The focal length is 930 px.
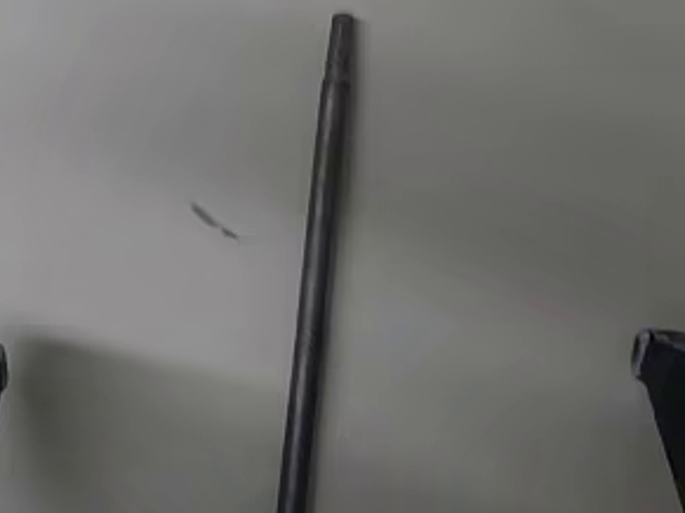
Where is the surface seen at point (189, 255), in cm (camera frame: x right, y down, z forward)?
(-1.9, 0.0, 11.2)

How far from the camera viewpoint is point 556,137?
115 millimetres

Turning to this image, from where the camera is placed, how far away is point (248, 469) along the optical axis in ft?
0.36

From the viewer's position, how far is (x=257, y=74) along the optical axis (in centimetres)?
11.4

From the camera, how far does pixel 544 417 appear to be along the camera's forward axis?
0.11 m

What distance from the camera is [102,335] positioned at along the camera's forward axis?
11.0cm

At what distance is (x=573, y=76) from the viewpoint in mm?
116

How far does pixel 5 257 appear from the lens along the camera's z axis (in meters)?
0.11

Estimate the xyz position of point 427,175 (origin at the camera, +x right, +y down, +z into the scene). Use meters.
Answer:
(0.010, -0.010, 0.114)

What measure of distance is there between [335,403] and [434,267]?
0.066ft

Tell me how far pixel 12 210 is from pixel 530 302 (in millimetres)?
63

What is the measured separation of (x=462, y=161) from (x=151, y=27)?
4.1 centimetres

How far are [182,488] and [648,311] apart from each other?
0.06 meters

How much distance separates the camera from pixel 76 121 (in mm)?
113

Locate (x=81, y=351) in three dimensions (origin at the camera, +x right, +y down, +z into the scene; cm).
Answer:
(-3.2, 1.2, 11.0)

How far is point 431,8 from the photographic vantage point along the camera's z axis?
11.6 cm

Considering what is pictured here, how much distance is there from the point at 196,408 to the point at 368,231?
0.03 metres
